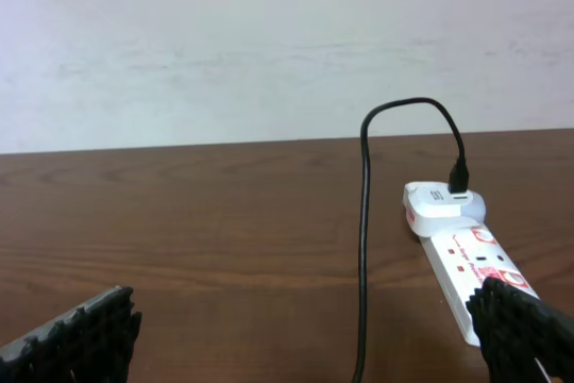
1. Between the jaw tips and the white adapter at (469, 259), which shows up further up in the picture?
The white adapter at (469, 259)
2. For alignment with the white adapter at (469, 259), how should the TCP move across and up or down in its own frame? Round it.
Right by 15 centimeters; down by 11 centimeters
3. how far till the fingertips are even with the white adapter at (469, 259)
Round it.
18 centimeters
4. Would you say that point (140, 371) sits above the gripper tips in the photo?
No
